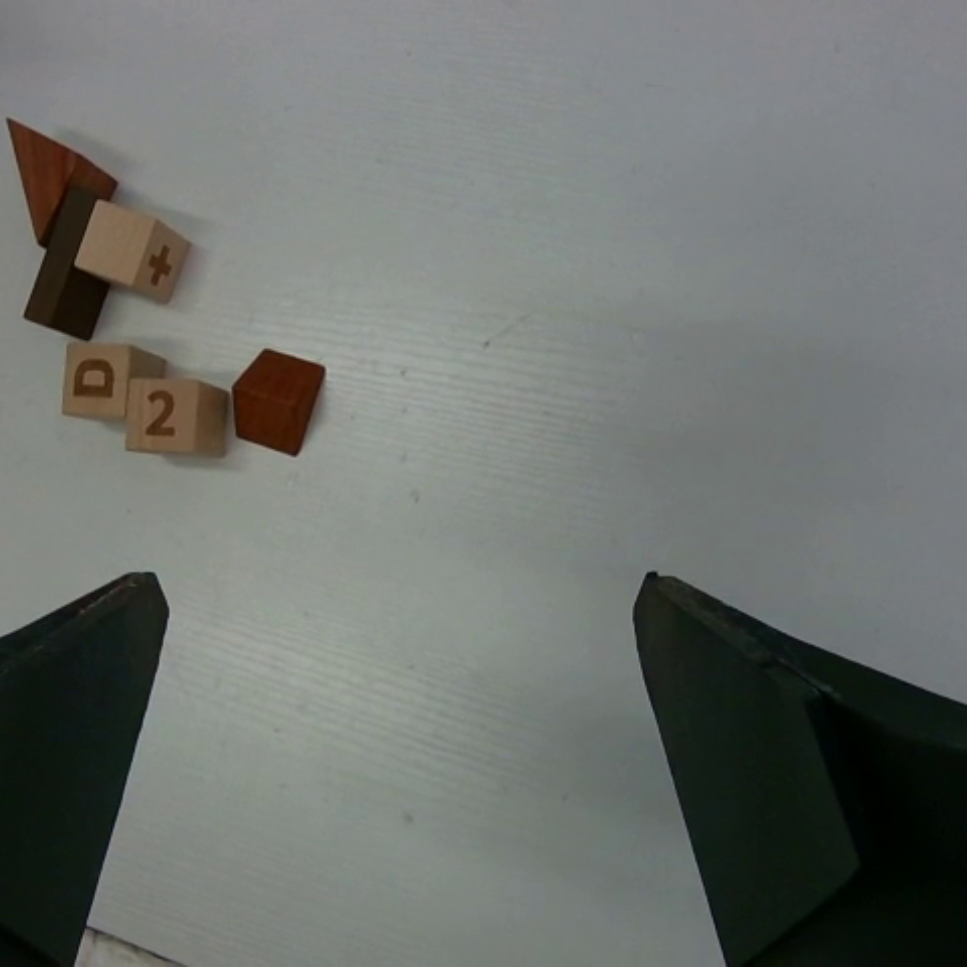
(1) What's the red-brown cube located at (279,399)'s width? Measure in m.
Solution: Around 0.033 meters across.
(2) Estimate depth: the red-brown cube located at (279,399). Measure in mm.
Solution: That's 316 millimeters.
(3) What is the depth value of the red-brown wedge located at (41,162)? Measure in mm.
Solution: Looks like 330 millimeters.
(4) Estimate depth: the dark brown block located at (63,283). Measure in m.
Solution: About 0.327 meters.
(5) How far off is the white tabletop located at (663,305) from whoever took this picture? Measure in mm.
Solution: 308 millimeters from the camera.
